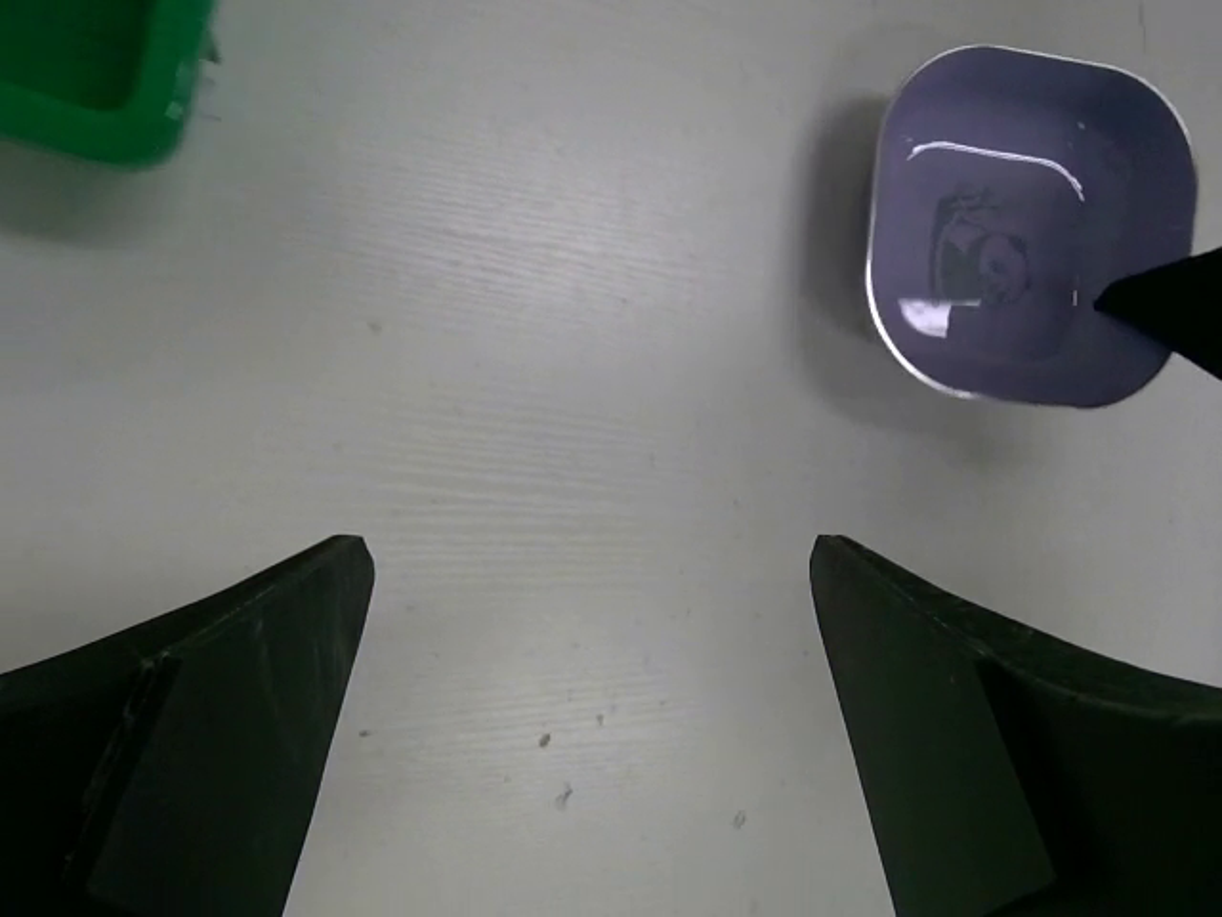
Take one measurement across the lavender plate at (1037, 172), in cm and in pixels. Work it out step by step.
True size ≈ 14.5 cm
Edge pixels: (1014, 399), (1048, 57)
Apparent size = √((1048 − 1014)² + (399 − 57)²) = 344 px
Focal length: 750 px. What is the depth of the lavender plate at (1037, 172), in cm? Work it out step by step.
Distance from the camera = focal length × true size / apparent size = 750 × 14.5 / 344 = 31.6 cm
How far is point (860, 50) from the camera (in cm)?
32.6
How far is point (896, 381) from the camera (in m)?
0.35
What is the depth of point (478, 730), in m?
0.29
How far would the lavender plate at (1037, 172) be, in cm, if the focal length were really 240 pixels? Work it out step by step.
Distance from the camera = focal length × true size / apparent size = 240 × 14.5 / 344 = 10.1 cm
